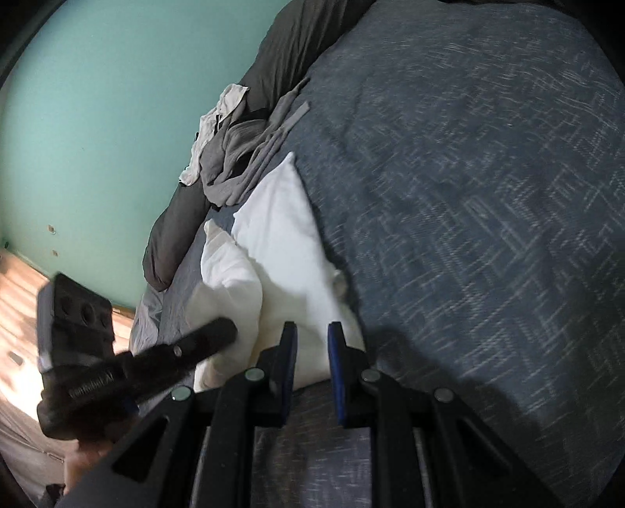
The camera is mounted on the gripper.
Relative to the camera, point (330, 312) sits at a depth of 16 cm.
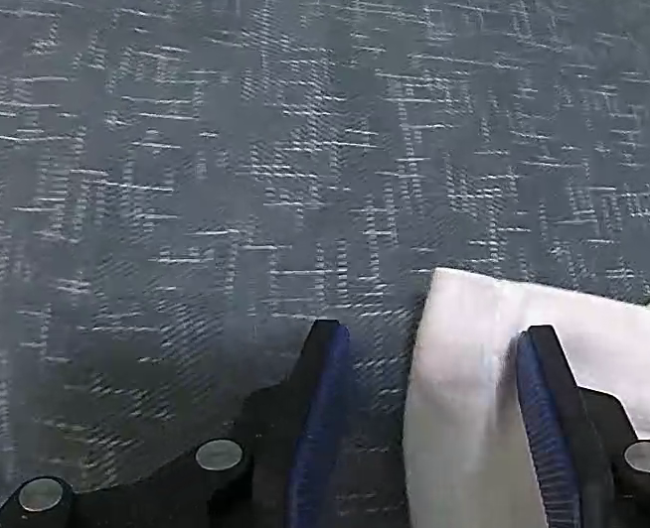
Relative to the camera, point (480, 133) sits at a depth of 15 cm.
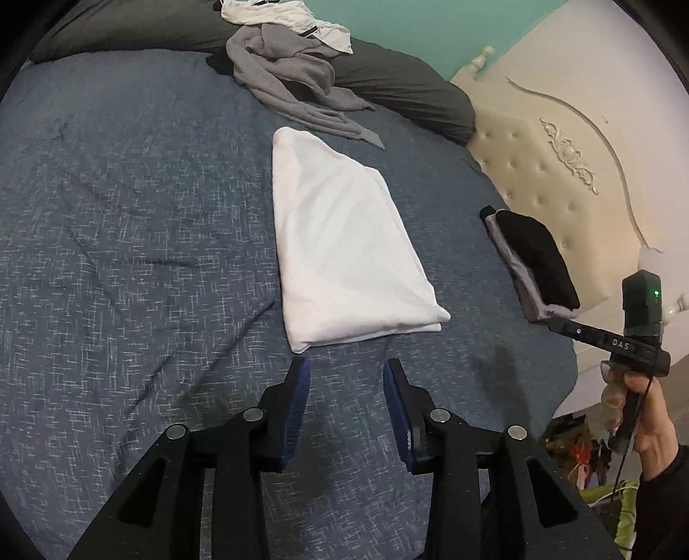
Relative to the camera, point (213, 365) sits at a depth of 20 cm.
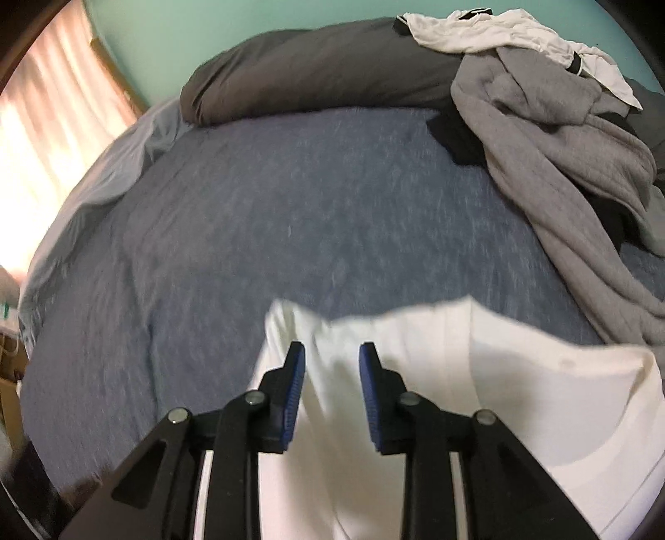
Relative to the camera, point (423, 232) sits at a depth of 21 cm.
